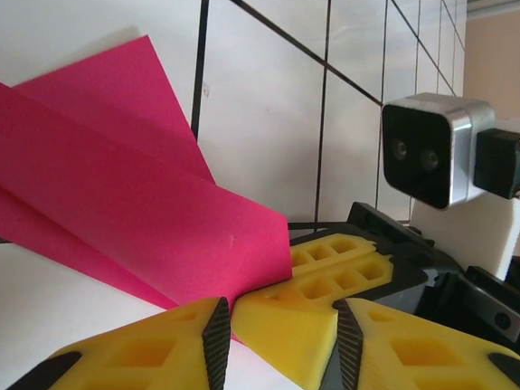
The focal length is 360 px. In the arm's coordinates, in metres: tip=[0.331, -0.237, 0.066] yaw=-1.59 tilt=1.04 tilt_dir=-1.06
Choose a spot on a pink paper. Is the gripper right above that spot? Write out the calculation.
Pink paper: at (194, 240)
Where the gripper would land: (179, 288)
Gap right in the picture: about 0.001 m
Gap up in the picture: about 0.016 m
Picture right, in the arm's axes = (cos(yaw), sin(yaw)) = (cos(-1.59), sin(-1.59)) = (-0.019, -1.000)
Picture up, in the arm's axes = (-sin(yaw), cos(yaw)) = (1.000, -0.019)
Move = gap right * picture right + gap up * picture up = 0.001 * (-0.019, -1.000) + 0.016 * (1.000, -0.019) = (0.016, -0.001) m
New position = tip + move = (0.331, -0.237) + (0.016, -0.001) = (0.347, -0.238) m
Distance to move = sqrt(0.016^2 + (-0.001)^2) = 0.016 m
Lined up (within 0.02 m)? 0.016 < 0.02, so yes
